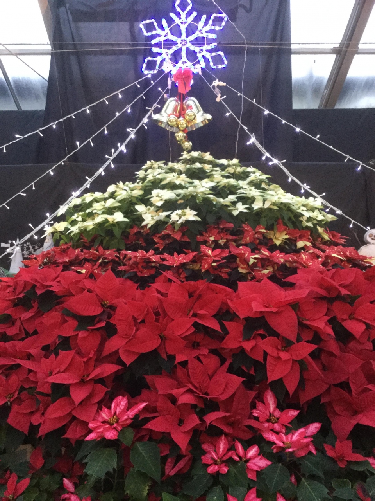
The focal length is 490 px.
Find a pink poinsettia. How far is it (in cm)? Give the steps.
Position in the image: (113, 419)
Edge pixels: (85, 439), (146, 402)
Apparent size = sqrt((146 - 85)**2 + (439 - 402)**2) = 71 px
Actual size ~ 20.1 cm
Depth = focal length * actual size / apparent size = 490 * 20.1 / 71 = 138.7 cm
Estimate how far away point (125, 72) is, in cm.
440.1
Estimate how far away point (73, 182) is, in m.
3.98
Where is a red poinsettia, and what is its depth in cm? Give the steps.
Position in the image: (270, 305)
Edge pixels: (238, 291), (296, 318)
Apparent size = sqrt((296 - 238)**2 + (318 - 291)**2) = 64 px
Actual size ~ 19.3 cm
Depth = focal length * actual size / apparent size = 490 * 19.3 / 64 = 147.8 cm
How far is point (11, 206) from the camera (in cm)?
400.5
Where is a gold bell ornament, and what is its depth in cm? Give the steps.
Position in the image: (182, 111)
Edge pixels: (182, 148), (184, 68)
Apparent size = sqrt((184 - 182)**2 + (148 - 68)**2) = 80 px
Actual size ~ 51.6 cm
Depth = focal length * actual size / apparent size = 490 * 51.6 / 80 = 316.1 cm
